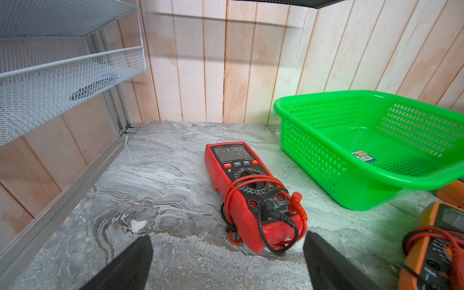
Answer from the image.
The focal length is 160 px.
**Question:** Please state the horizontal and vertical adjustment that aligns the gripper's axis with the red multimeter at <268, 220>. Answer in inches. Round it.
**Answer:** right by 2 inches, down by 2 inches

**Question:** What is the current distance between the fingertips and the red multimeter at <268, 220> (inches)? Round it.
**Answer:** 3 inches

